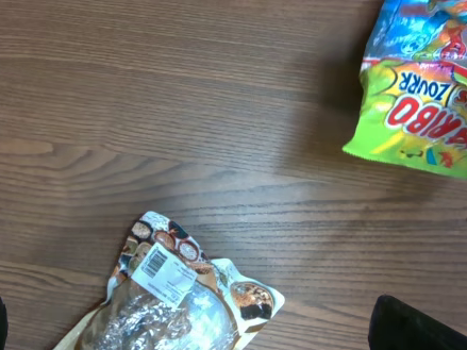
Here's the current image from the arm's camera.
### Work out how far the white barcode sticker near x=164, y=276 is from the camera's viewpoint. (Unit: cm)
30.6 centimeters

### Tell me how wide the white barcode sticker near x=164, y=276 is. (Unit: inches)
1.9 inches

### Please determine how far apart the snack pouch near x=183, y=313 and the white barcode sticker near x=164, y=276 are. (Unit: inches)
1.4 inches

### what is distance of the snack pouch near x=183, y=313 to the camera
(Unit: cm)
30.1 centimeters

